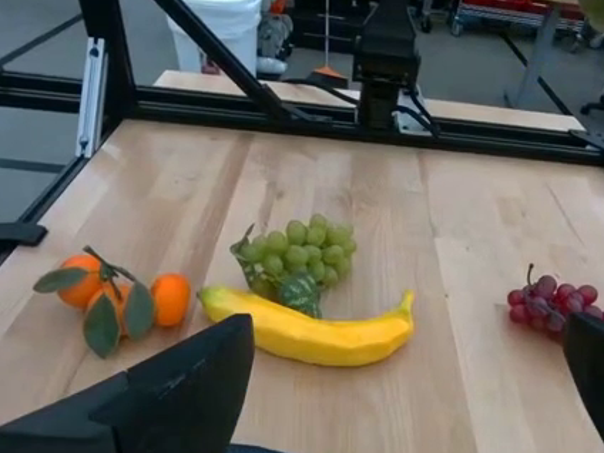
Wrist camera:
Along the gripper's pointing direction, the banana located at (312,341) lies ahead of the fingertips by 22.1 centimeters.
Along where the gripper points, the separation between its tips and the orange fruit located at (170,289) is 24.2 centimeters.
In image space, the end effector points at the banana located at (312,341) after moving down.
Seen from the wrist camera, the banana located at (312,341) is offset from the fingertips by 5.2 centimeters to the left.
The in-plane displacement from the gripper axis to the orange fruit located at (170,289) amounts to 16.9 centimeters to the left and 10.5 centimeters down.
